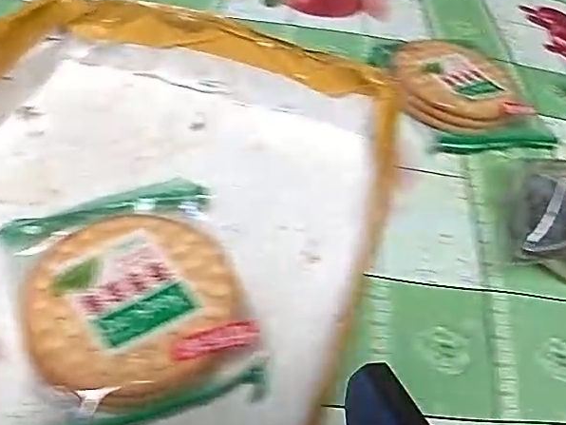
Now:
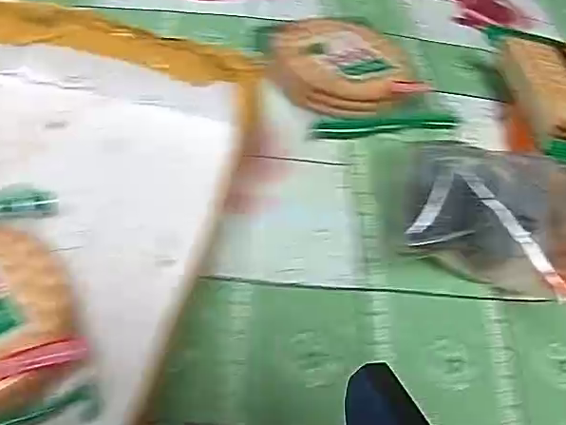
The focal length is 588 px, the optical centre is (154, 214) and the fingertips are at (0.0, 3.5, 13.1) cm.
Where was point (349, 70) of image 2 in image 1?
[465, 90]
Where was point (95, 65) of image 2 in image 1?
[231, 71]
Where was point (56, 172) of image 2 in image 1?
[203, 170]
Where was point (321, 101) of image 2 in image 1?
[440, 117]
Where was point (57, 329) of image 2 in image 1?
[230, 314]
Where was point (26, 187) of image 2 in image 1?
[185, 182]
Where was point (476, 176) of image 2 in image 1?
out of view
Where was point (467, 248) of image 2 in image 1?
out of view
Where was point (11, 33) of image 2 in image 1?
[152, 36]
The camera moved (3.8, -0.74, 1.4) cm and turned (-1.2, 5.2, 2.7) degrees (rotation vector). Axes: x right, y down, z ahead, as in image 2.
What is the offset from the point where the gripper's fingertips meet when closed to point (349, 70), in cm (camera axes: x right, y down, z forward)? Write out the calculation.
In image 1: (465, 90)
Lens distortion: too large to triangulate
Estimated depth: about 26.8 cm
Right of the camera: about 9.5 cm
Down from the camera: about -7.0 cm
Offset = (right, down, depth) - fingertips = (9.5, -7.0, 26.8) - (0.0, 3.5, 13.1) = (9.5, -10.5, 13.7) cm
Would the fingertips close on that exact spot? no
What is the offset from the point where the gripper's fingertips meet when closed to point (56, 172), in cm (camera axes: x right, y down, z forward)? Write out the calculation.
In image 1: (203, 170)
Lens distortion: small
Corrected for the turn = (203, 170) rotated by (1.2, -5.2, -2.7) degrees = (147, 157)
Parallax in x = 147 - 56 = 91 px
Pixels from centre = 147 - 154 = -7 px
Depth = (focal length * move right - pixels from centre * move ahead) / parallax = (588 * 3.8 - (-7) * 1.4) / 91 = (2234.4 - (-9.8)) / 91 = 2244.2 / 91 = 24.7 cm
Right of the camera = (x - centre x) * depth / focal length = (56 - 154) * 24.7 / 588 = -4.1 cm
Down from the camera = (y - centre y) * depth / focal length = (172 - 214) * 24.7 / 588 = -1.8 cm
Offset = (right, down, depth) - fingertips = (-4.1, -1.8, 24.7) - (0.0, 3.5, 13.1) = (-4.1, -5.3, 11.6) cm
Would the fingertips close on that exact spot? no
